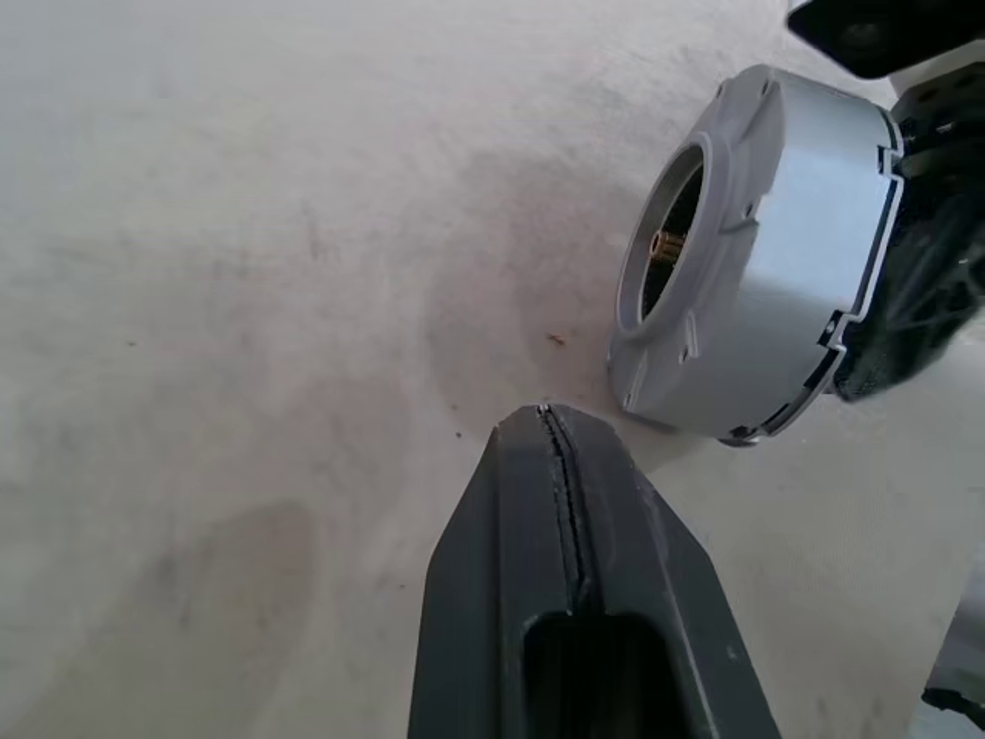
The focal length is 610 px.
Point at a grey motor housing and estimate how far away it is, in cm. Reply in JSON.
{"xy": [754, 260], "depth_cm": 11.5}
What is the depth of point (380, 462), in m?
0.163
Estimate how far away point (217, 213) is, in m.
0.197
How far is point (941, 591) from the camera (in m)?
0.173
